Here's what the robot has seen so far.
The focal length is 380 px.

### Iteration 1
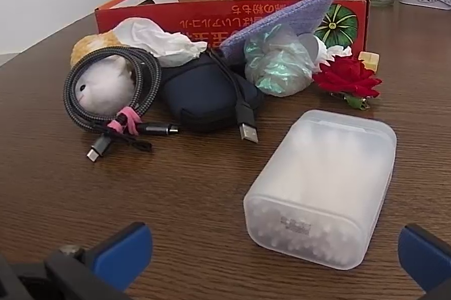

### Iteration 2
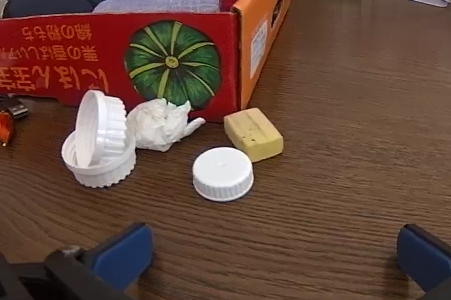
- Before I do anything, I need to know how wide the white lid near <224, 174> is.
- about 3.0 cm
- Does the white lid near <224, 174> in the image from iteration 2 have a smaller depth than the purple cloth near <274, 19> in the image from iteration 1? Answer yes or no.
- yes
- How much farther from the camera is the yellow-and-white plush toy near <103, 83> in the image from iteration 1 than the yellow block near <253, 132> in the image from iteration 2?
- 10.5 cm
